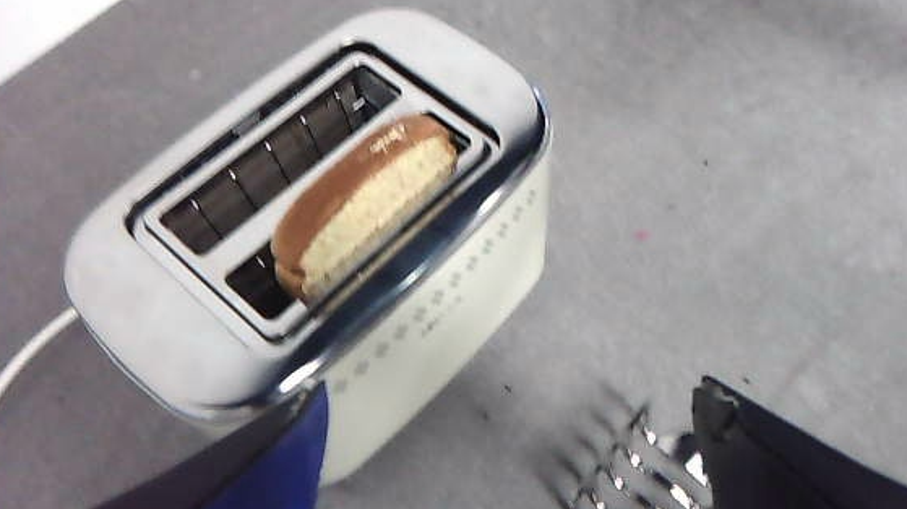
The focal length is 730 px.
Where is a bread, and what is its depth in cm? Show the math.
Location: (367, 180)
Edge pixels: (278, 279), (440, 127)
Size in the image = sqrt((440 - 278)^2 + (279 - 127)^2) = 222 px
Physical size: about 10.6 cm
Depth = focal length * physical size / size in the image = 730 * 10.6 / 222 = 34.9 cm
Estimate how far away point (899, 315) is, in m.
0.540
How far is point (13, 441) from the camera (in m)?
0.511
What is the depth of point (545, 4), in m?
0.697
